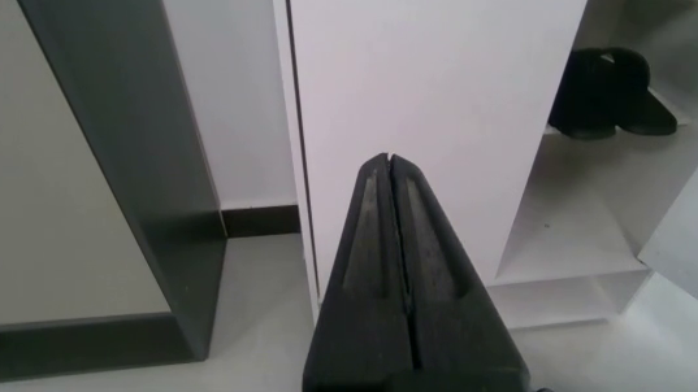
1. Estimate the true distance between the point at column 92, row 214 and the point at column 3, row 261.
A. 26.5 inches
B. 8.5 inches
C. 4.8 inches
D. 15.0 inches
C
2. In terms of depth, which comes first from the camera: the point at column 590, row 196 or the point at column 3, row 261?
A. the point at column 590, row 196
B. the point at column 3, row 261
B
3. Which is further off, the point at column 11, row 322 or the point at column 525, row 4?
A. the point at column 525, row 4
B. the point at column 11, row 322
B
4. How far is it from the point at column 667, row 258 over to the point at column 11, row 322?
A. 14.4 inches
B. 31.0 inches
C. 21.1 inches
B
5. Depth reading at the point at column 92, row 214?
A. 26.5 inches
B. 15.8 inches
B
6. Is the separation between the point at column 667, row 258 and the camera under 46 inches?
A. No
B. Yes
B
